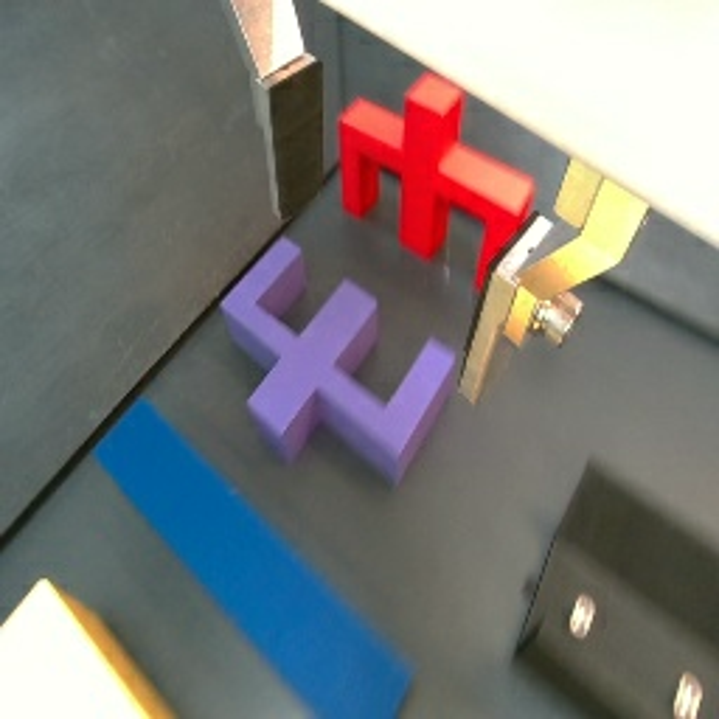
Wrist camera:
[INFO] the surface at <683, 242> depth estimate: 318 mm
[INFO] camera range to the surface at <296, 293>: 353 mm
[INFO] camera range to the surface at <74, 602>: 220 mm
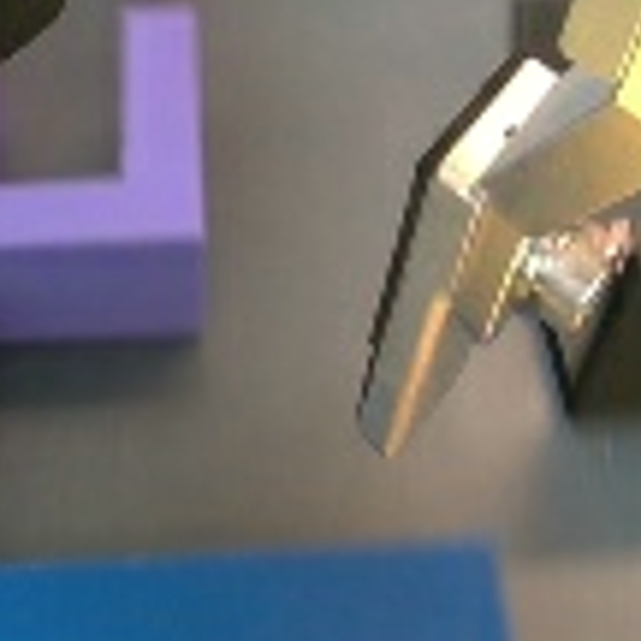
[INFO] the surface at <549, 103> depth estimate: 122 mm
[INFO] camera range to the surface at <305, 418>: 243 mm
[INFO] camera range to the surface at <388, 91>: 303 mm
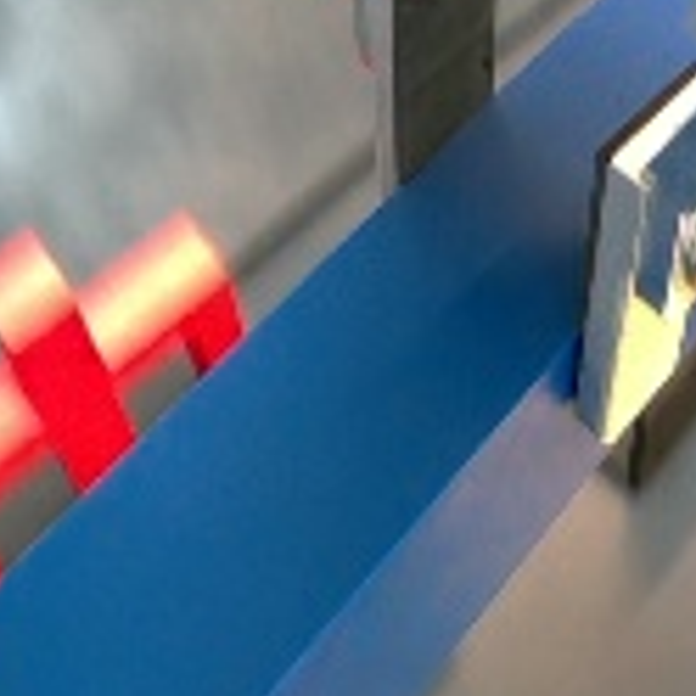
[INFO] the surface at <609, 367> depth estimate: 140 mm
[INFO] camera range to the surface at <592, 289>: 137 mm
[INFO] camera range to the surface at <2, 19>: 459 mm
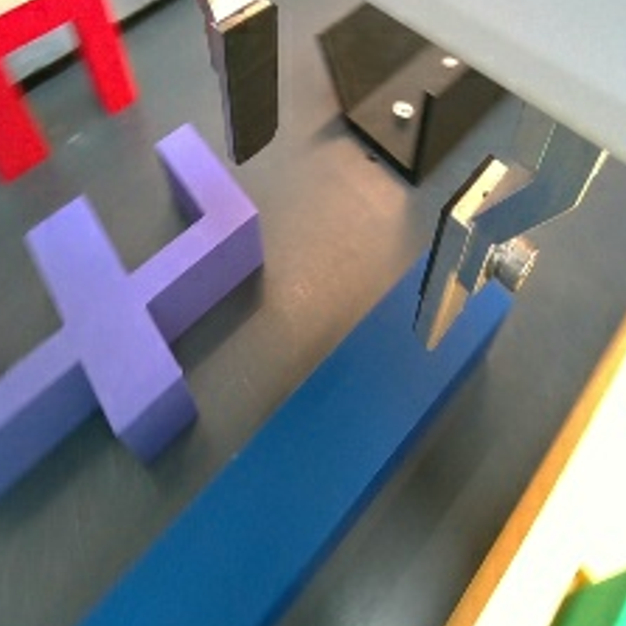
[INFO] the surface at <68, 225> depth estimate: 209 mm
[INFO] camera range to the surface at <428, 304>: 133 mm
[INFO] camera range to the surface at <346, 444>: 157 mm
